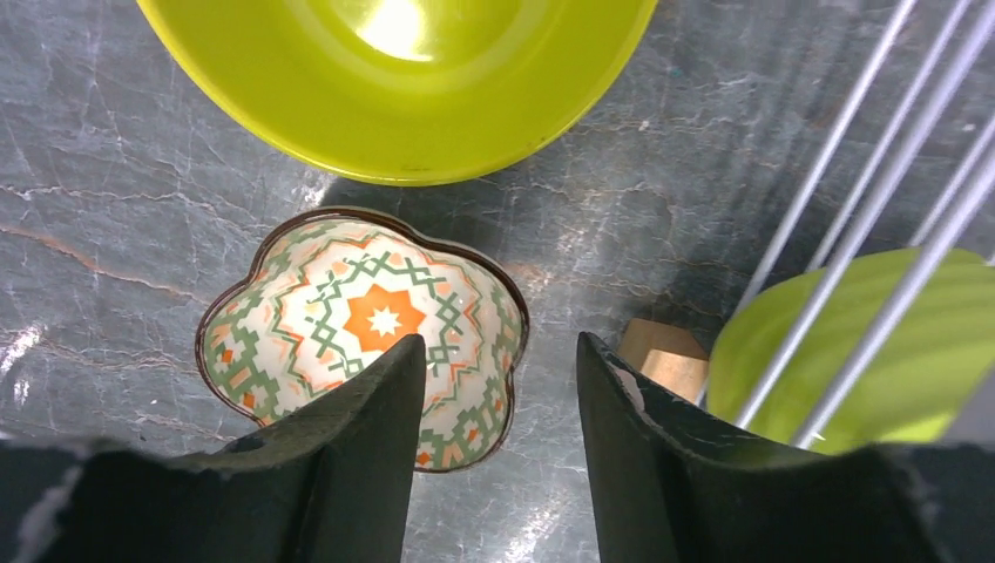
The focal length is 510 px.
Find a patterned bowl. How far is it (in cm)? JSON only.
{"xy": [353, 284], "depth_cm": 17.7}
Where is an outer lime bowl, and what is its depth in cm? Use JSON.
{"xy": [408, 93], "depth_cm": 14.7}
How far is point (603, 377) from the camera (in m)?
0.11
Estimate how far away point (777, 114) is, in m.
0.17
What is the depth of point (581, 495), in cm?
23.5
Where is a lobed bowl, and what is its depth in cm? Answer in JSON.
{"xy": [927, 370], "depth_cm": 13.3}
